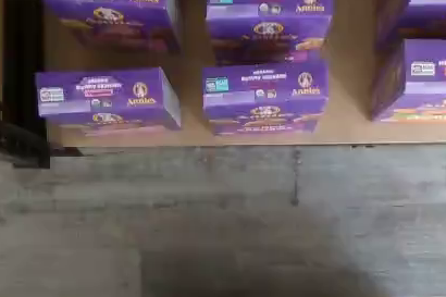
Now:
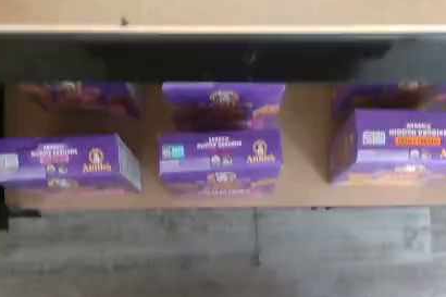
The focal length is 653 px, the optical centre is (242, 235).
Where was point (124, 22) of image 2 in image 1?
out of view
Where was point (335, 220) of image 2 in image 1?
[375, 158]
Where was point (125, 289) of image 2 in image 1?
[165, 227]
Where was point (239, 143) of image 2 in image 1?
[284, 75]
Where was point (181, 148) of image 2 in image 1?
[225, 81]
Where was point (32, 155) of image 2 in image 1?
[77, 88]
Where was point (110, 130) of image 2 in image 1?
[152, 64]
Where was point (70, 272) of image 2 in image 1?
[111, 210]
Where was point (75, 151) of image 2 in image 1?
[119, 85]
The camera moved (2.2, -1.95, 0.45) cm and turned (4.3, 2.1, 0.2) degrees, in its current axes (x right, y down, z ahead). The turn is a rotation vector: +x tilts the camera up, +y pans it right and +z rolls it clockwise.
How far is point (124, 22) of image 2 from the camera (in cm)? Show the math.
Match in image 1: out of view, so can't triangulate
Estimated depth ~ 28.0 cm
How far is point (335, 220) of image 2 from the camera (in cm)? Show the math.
Match in image 1: (375, 158)
Lens distortion: small
Without the rotation = (375, 158) rotated by (-4.3, -2.1, -0.2) degrees = (349, 207)
Disparity in x = 349 - 335 = 14 px
Pixels from centre = 349 - 242 = 107 px
Depth = (focal length * move right - pixels from centre * move ahead) / disparity = (653 * 2.2 - 107 * 0.45) / 14 = (1436.6 - 48.15) / 14 = 1388.45 / 14 = 99.2 cm
